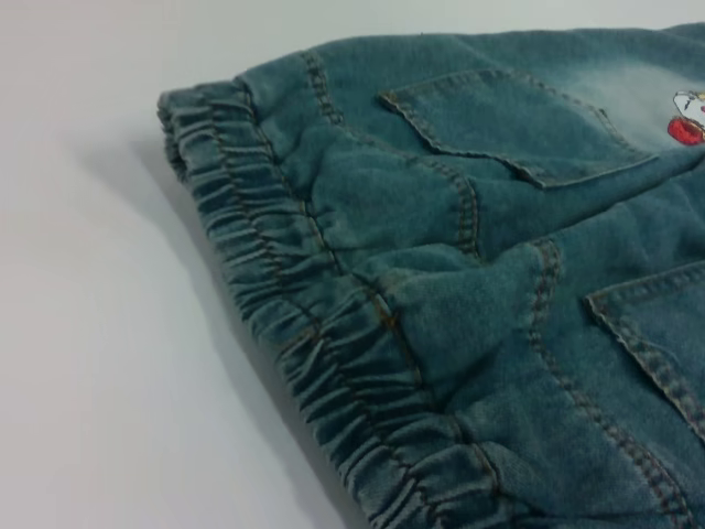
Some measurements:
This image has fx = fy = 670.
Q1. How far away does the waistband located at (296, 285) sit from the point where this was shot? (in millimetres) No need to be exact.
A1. approximately 249 mm

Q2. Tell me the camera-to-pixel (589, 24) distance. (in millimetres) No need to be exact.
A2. approximately 533 mm

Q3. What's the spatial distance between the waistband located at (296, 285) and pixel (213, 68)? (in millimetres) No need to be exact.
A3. approximately 166 mm

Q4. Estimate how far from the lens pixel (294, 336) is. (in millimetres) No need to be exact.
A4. approximately 231 mm

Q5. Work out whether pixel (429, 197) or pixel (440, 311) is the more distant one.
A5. pixel (429, 197)

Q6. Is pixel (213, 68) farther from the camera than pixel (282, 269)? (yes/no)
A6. yes

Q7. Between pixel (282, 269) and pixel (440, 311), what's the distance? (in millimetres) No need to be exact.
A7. approximately 62 mm

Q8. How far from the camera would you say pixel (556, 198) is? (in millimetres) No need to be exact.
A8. approximately 309 mm

